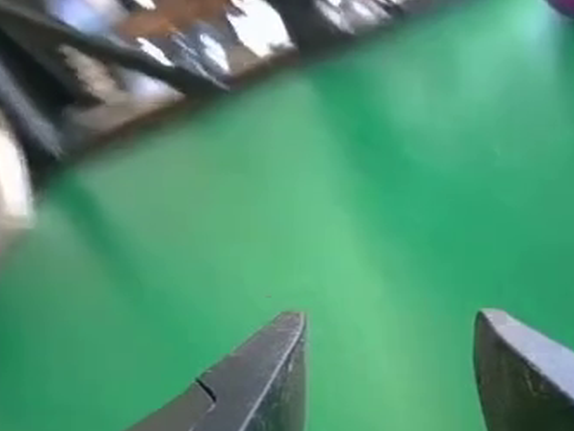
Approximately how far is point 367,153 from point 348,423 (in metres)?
0.252

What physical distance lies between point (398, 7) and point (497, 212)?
452 millimetres

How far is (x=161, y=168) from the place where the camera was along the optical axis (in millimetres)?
631

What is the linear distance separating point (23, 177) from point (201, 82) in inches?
9.61

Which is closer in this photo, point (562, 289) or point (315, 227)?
point (562, 289)

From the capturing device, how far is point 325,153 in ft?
1.565

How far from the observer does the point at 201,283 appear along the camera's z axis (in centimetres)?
38.5

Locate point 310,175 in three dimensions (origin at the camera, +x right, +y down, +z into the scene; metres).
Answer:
(0.020, -0.032, 0.454)

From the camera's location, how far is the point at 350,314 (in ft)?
0.959

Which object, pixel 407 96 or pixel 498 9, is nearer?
pixel 407 96

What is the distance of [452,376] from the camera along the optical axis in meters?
0.229

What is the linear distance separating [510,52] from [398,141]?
0.149 metres

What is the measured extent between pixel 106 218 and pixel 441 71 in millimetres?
352

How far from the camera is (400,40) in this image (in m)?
0.662

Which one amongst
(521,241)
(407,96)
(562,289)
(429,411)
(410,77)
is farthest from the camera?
(410,77)

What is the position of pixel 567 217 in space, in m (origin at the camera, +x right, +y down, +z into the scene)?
(0.147, 0.001, 0.279)

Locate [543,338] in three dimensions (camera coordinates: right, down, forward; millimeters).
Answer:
(41, 20, 85)

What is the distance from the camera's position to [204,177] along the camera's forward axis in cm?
55.3

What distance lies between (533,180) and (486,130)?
83 mm

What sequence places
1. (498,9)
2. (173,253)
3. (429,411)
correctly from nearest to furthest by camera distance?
(429,411) < (173,253) < (498,9)

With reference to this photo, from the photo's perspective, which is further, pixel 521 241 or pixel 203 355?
pixel 203 355

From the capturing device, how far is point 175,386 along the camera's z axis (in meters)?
0.305

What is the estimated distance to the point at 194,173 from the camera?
57.2 cm
